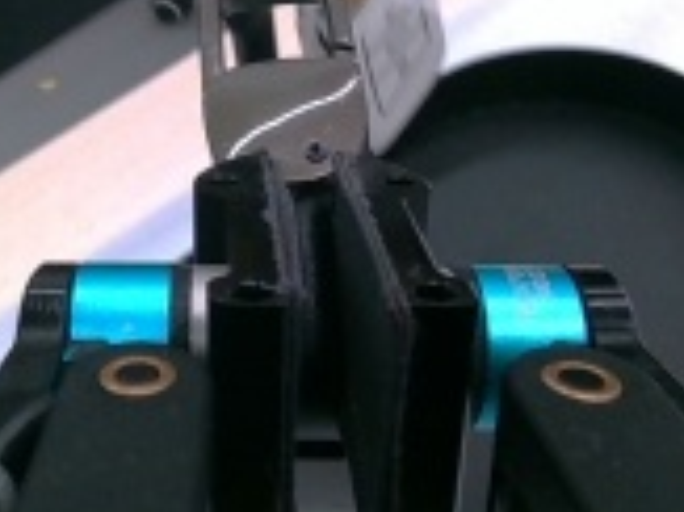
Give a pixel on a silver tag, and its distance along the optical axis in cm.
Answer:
[388, 23], 20.8 cm

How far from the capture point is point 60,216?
38.6 cm

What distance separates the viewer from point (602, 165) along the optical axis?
14.11 inches

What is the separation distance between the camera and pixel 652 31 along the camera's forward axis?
1.302 ft

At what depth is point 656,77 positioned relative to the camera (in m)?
0.35

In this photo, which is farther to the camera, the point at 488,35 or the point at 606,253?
the point at 488,35

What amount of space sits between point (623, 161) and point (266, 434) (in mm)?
305

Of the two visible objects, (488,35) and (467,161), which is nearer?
(467,161)

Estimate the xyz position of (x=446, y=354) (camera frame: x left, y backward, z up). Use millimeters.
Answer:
(-8, -78, -8)

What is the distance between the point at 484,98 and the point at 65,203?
183 mm

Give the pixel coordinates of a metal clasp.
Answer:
(283, 94)

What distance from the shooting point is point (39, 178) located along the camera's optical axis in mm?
400

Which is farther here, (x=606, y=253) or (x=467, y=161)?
(x=467, y=161)

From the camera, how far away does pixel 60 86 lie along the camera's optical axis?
1295mm

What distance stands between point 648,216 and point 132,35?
3.702ft

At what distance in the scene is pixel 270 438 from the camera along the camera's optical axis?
78 millimetres

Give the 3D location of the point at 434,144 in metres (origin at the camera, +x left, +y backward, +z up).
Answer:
(-0.035, -0.367, 0.044)

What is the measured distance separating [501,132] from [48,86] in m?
1.07

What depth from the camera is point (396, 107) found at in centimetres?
23.1
